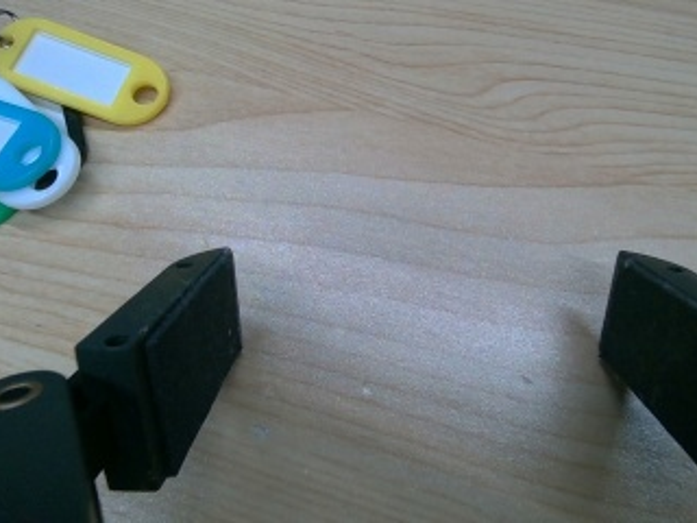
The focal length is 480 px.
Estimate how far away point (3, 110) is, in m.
0.116
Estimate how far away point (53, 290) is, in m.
0.108
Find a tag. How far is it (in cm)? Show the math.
Pixel: (62, 64)
Opposite edges: (5, 44), (167, 103)
Size in the image = sqrt((167 - 5)^2 + (103 - 44)^2) = 172 px
True size: about 4.6 cm
Distance from the camera = focal length * true size / size in the image = 480 * 4.6 / 172 = 12.8 cm
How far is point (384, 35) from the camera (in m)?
0.146
